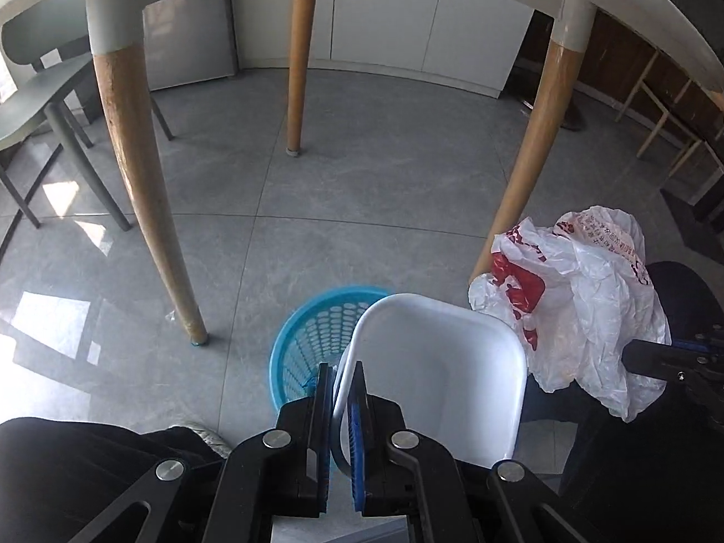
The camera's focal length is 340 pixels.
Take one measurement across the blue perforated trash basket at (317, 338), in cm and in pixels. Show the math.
Actual span ≈ 21.0 cm
Edge pixels: (272, 402), (353, 286)
Span in pixels = √((353 − 272)² + (402 − 286)²) = 141 px
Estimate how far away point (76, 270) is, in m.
0.780
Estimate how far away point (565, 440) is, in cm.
65.4
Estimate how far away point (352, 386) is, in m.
0.102
